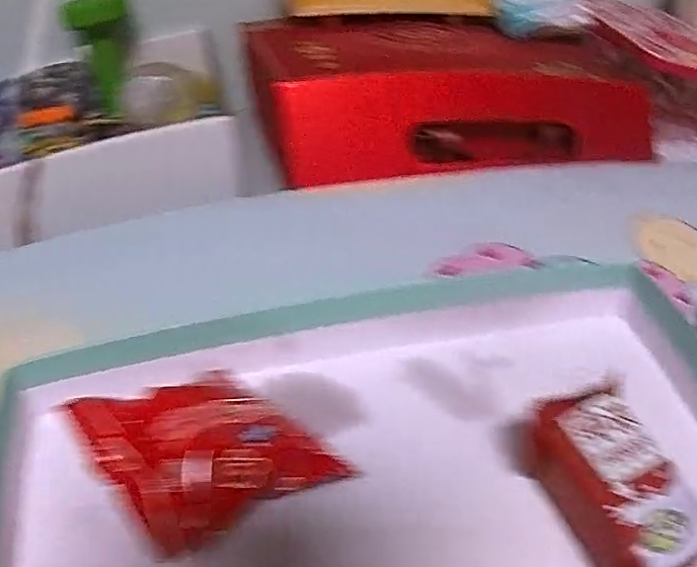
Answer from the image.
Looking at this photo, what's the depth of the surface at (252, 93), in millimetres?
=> around 596 mm
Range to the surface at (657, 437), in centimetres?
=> around 22.8 cm
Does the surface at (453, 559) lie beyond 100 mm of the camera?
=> yep
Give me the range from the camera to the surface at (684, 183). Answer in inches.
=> around 16.0 in
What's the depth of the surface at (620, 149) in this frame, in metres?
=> around 0.497 m
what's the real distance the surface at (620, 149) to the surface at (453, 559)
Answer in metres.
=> around 0.433 m
